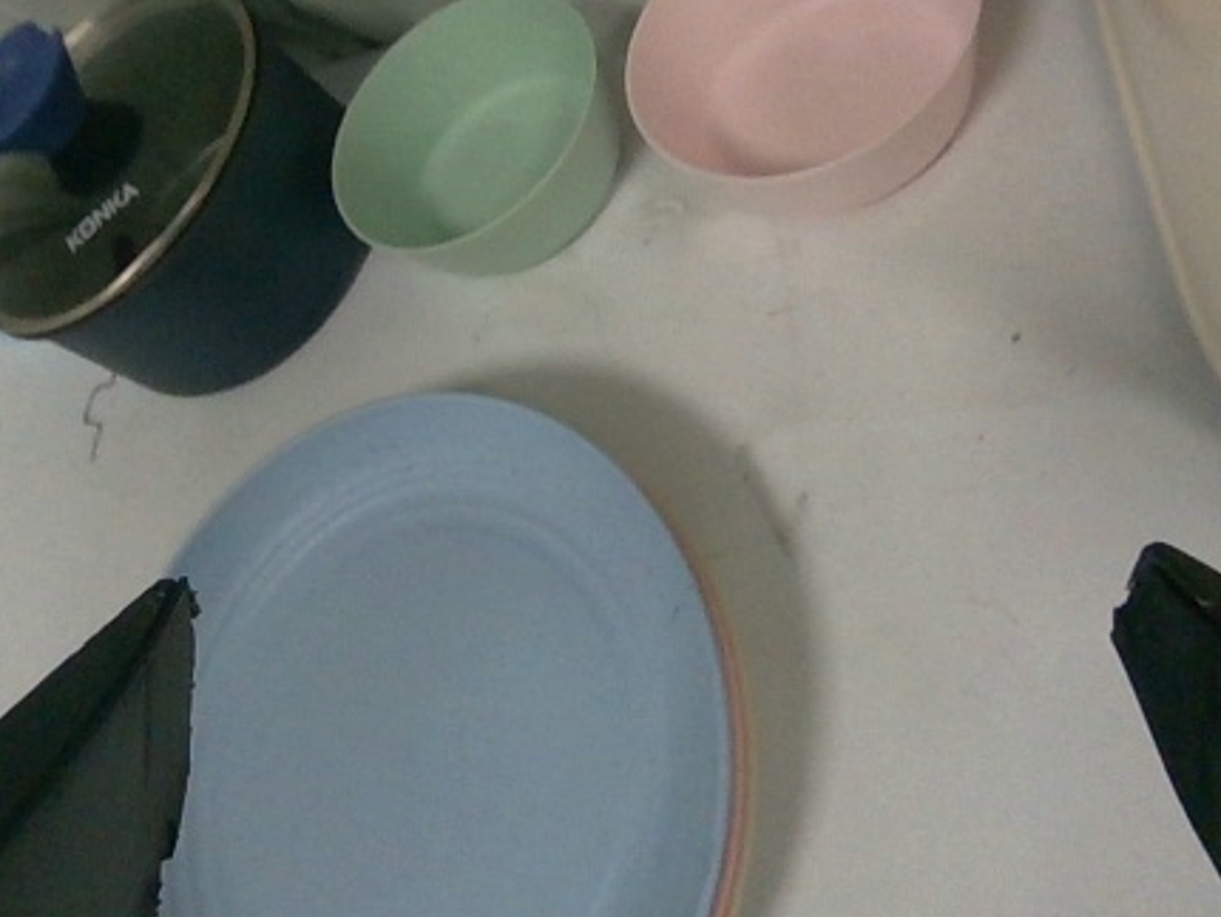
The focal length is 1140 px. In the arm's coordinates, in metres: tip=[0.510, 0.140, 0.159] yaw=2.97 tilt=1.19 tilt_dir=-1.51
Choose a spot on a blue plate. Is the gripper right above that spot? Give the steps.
Blue plate: pixel (464, 770)
Where the gripper would land: (1028, 913)
Gap right in the picture ≈ -0.159 m
Gap up in the picture ≈ 0.051 m
Picture right, in the arm's axes = (cos(yaw), sin(yaw)) = (cos(2.97), sin(2.97)) = (-0.985, 0.171)
Picture up, in the arm's axes = (-sin(yaw), cos(yaw)) = (-0.171, -0.985)
Move = gap right · picture right + gap up · picture up = -0.159 · (-0.985, 0.171) + 0.051 · (-0.171, -0.985) = (0.148, -0.077) m
Goal = tip + move = (0.510, 0.140) + (0.148, -0.077) = (0.658, 0.063) m
Length of the move = √(0.148² + (-0.077)²) = 0.167 m
Lined up (within 0.02 m)? 0.167 ≥ 0.02, so no
